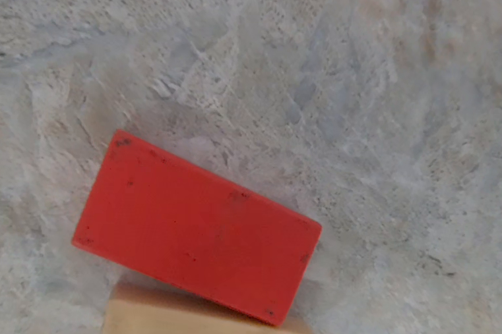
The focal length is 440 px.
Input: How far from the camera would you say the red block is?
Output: about 11.8 centimetres
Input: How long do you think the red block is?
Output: about 6.0 centimetres
